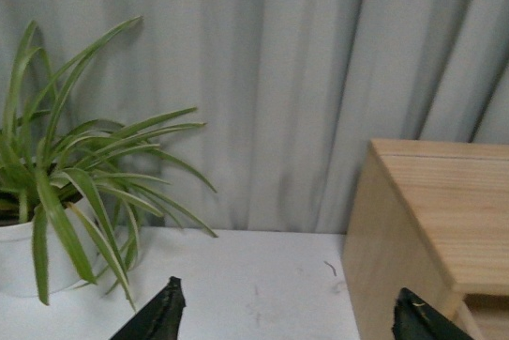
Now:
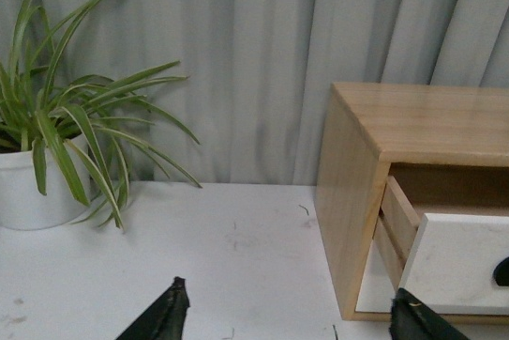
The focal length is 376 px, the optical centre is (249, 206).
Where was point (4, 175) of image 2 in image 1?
[0, 247]
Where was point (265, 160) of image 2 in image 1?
[287, 209]
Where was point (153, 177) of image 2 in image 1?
[164, 224]
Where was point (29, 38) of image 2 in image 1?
[28, 82]
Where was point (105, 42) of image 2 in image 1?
[113, 85]
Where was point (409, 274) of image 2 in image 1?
out of view
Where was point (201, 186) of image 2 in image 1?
[216, 235]
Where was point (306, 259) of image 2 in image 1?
[336, 339]
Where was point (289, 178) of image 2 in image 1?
[312, 226]
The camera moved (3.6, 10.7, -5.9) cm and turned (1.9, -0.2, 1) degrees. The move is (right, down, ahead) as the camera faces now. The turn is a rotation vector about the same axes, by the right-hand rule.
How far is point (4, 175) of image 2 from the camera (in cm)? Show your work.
Same point in image 1: (0, 247)
Lens distortion: small
Corrected for the turn = (0, 247) rotated by (-1.9, 0.2, -1) degrees = (2, 264)
Shift in y = 264 - 175 = 89 px
Pixels from centre = 264 - 206 = 58 px
Depth = (focal length * move down - pixels from centre * move ahead) / shift = (376 * 10.7 - 58 * (-5.9)) / 89 = (4023.2 - (-342.2)) / 89 = 4365.4 / 89 = 49.0 cm
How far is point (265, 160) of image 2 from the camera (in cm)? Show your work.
Same point in image 1: (287, 209)
Lens distortion: small
Corrected for the turn = (287, 209) rotated by (-1.9, 0.2, -1) degrees = (289, 221)
Shift in y = 221 - 160 = 61 px
Pixels from centre = 221 - 206 = 15 px
Depth = (focal length * move down - pixels from centre * move ahead) / shift = (376 * 10.7 - 15 * (-5.9)) / 61 = (4023.2 - (-88.5)) / 61 = 4111.7 / 61 = 67.4 cm
